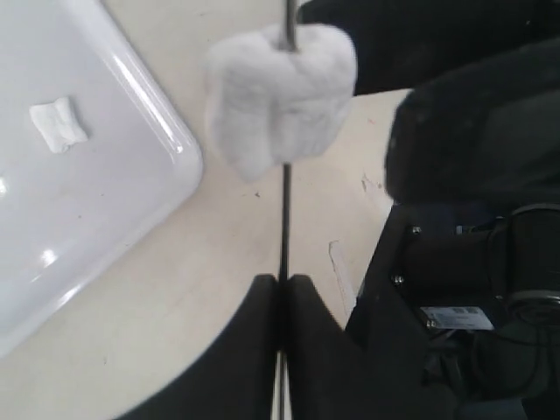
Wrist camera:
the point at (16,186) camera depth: 23.5 centimetres
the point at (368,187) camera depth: 49.3 centimetres
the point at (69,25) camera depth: 27.7 centimetres
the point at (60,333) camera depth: 23.5 centimetres
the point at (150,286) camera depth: 27.8 centimetres
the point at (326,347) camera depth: 8.0 centimetres
